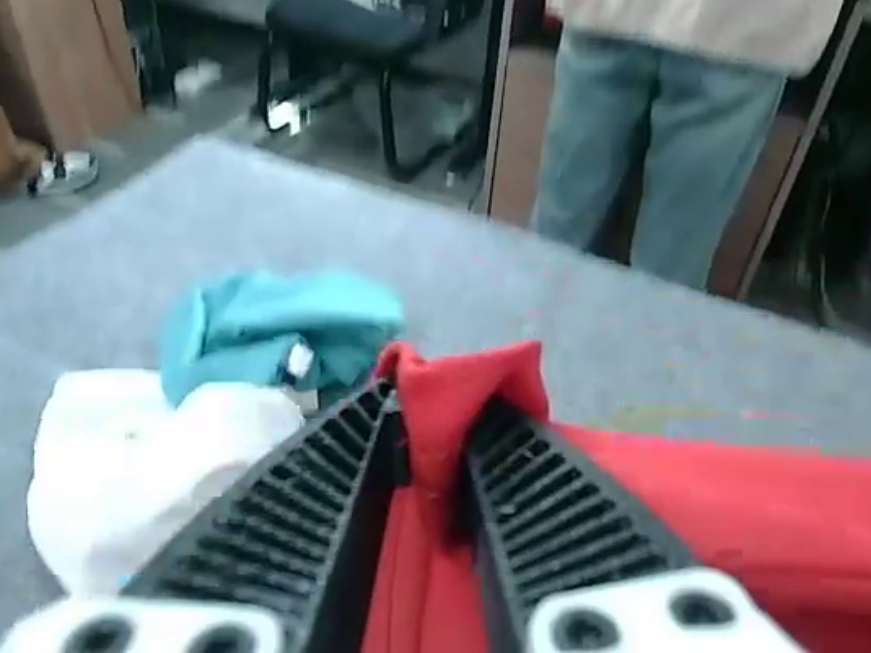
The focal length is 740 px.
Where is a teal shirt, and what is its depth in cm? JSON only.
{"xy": [279, 329], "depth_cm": 46.2}
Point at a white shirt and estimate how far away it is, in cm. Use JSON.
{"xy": [126, 466], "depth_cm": 37.8}
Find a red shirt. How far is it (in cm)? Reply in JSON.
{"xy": [468, 393], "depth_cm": 11.5}
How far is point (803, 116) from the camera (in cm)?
124.0
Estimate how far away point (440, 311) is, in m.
0.566
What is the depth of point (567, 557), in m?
0.085
